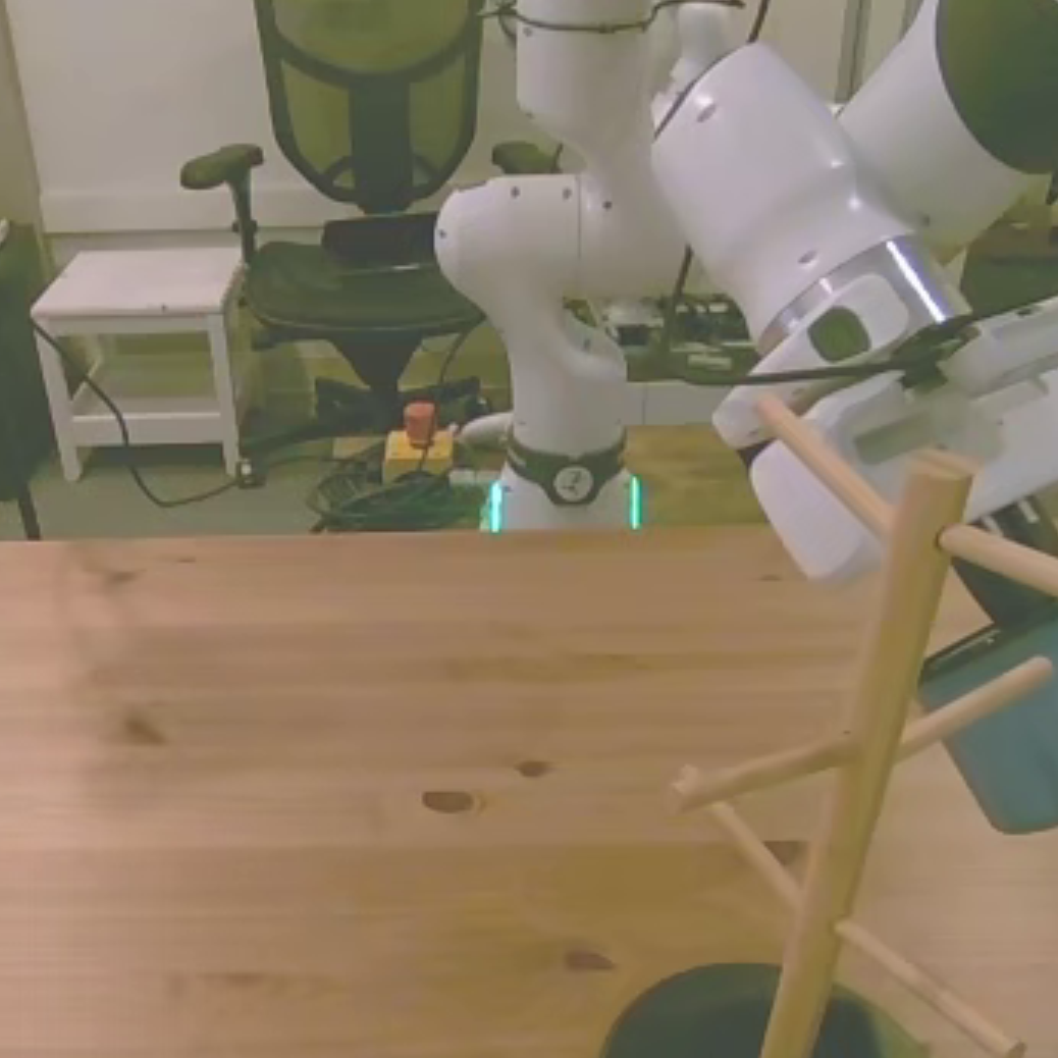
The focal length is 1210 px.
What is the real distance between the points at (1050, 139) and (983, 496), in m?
0.165
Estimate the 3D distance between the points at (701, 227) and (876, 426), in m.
0.133
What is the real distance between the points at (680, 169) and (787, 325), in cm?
9.6
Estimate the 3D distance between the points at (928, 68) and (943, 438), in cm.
17.2
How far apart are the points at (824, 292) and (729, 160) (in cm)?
7.9
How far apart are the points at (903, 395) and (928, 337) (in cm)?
2.8
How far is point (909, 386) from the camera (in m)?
0.536
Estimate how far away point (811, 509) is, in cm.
50.6
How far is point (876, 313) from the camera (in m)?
0.526
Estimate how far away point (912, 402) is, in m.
0.542
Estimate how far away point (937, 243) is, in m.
0.602
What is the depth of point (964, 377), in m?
0.558
